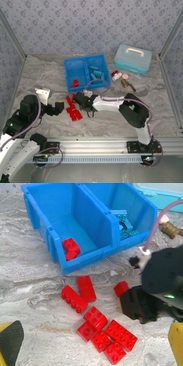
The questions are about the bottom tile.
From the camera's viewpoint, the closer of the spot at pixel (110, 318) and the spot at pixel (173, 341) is the spot at pixel (173, 341).
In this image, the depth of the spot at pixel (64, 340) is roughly 0.302 m.
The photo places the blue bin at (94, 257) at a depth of 0.366 m.
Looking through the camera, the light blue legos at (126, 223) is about 0.475 m away.
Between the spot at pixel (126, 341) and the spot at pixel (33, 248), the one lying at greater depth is the spot at pixel (33, 248).
